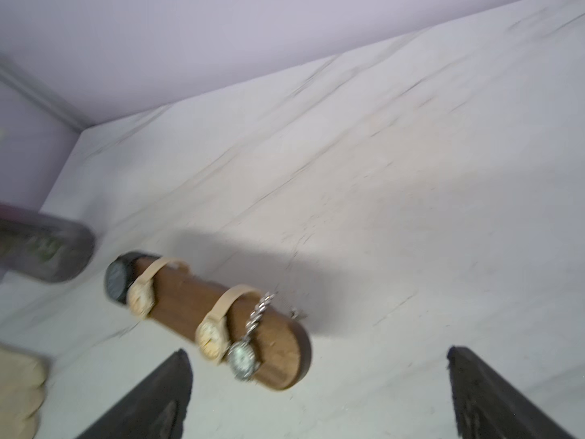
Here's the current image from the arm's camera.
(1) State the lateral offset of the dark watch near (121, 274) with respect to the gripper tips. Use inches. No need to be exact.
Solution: 8 in left
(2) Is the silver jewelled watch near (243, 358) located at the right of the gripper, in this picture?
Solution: no
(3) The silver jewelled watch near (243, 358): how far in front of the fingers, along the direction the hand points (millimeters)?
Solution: around 82 mm
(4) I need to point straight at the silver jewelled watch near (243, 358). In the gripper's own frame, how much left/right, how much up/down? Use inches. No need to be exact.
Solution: 2 in left, 4 in down
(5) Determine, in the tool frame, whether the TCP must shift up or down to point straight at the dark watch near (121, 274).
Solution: down
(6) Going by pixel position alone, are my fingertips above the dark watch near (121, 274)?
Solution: no
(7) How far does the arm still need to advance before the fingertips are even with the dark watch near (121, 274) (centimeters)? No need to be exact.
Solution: around 17 cm
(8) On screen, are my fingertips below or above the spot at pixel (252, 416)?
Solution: above
